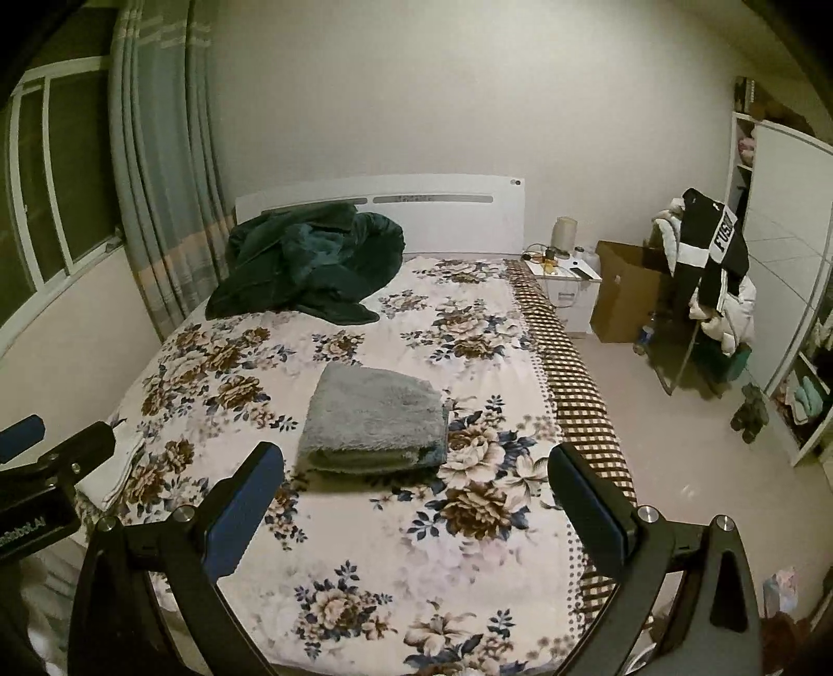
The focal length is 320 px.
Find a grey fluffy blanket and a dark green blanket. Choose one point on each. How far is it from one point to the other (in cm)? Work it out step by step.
Grey fluffy blanket: pixel (371, 421), depth ≈ 62.7 cm
Dark green blanket: pixel (319, 259), depth ≈ 124.2 cm
Difference in the image plane ≈ 59.3 cm
Depth difference = 124.2 − 62.7 = 61.5 cm
Distance = √(difference in the image plane² + depth difference²) = √(59.3² + 61.5²) = 85.4 cm
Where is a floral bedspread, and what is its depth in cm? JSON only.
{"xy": [446, 569], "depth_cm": 51.4}
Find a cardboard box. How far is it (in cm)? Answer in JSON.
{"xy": [634, 273], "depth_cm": 133.2}
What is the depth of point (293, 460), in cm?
70.9
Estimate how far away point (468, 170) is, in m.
1.440
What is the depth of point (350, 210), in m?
1.413
